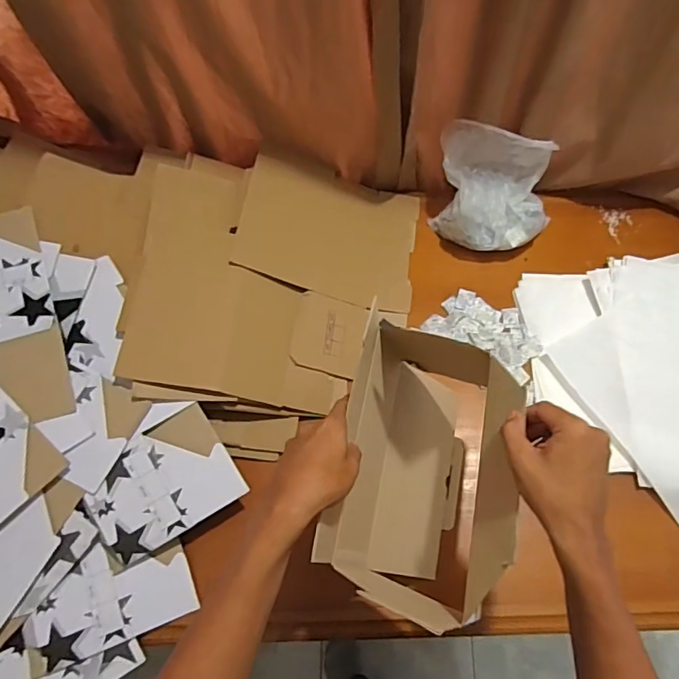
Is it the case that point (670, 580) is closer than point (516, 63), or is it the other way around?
point (670, 580)

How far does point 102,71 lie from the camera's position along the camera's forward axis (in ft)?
2.86

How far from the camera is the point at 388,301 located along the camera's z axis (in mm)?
885

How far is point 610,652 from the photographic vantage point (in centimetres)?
33.2

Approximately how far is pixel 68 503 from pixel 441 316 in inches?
24.29

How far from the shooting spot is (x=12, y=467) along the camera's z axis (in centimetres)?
68.7

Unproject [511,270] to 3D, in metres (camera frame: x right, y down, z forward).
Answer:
(0.327, -0.125, 0.906)

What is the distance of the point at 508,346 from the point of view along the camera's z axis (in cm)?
81.6

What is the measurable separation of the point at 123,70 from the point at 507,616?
1.00 m

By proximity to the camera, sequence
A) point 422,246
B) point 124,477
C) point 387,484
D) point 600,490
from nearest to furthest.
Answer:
1. point 600,490
2. point 387,484
3. point 124,477
4. point 422,246

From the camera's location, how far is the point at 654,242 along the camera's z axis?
2.966ft

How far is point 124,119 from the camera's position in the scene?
0.94 meters

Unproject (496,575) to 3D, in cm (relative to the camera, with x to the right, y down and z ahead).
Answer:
(14.0, 20.9, 40.9)

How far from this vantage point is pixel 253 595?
0.39 m

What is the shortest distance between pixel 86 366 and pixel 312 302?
0.34 metres

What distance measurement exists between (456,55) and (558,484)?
0.69 metres

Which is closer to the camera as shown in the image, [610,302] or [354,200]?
[610,302]

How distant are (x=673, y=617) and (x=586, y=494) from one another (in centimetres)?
47.4

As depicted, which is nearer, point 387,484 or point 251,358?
point 387,484

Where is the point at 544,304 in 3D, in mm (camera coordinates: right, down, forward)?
(369, -58, 849)

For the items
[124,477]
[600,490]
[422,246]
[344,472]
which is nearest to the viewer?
[600,490]

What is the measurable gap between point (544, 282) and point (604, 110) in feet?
0.96

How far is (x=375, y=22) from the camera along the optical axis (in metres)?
0.70
